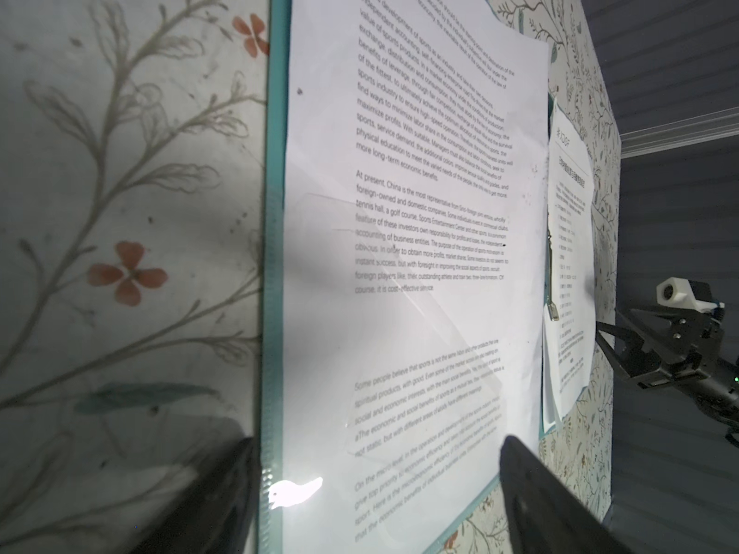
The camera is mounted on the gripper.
Check: the spot at pixel (136, 318) nearer than 10 cm to camera? Answer: Yes.
Estimate the real-world distance between the spot at pixel (136, 318) and the spot at pixel (108, 263). Answer: 1.3 cm.
How big is the depth gap between the spot at pixel (660, 48) and the spot at pixel (109, 87)? Answer: 41.6 cm.
How far does the spot at pixel (318, 176) lie from the point of view of this shot? Answer: 11.3 cm.
Guess how far the spot at pixel (95, 253) is from the lens. Answer: 7.2 cm.
